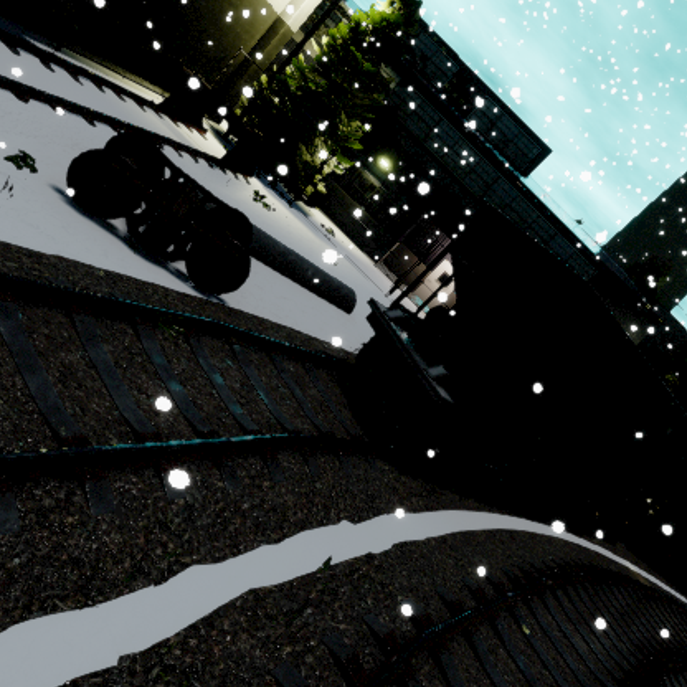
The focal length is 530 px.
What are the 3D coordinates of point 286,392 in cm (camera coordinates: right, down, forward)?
(-80, 73, 828)

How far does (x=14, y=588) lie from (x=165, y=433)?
2.10 m

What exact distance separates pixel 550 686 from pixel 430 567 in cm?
231

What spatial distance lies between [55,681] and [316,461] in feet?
13.0

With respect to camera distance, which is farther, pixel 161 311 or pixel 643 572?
pixel 643 572

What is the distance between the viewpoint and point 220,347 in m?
7.87

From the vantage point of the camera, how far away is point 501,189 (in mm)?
24415

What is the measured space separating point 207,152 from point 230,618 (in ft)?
50.7

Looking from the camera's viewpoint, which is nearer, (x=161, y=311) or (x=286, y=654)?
(x=286, y=654)

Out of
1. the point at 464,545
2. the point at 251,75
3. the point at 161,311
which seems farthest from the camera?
the point at 251,75

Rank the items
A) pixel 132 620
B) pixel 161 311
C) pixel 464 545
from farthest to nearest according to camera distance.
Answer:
pixel 464 545
pixel 161 311
pixel 132 620

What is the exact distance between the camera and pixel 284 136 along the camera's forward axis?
68.7 ft

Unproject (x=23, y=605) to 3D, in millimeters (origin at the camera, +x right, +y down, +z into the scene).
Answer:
(-1949, 1622, 3667)

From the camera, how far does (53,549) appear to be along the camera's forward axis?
402 centimetres

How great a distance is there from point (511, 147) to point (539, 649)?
82.0 feet

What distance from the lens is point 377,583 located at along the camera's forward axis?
6.25m

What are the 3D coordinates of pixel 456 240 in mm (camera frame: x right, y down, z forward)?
(2256, -2031, 10061)

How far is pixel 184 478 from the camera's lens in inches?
156

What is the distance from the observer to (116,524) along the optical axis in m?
4.49

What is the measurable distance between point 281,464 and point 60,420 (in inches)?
101

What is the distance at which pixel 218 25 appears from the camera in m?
19.5

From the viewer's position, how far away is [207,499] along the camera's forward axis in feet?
17.6
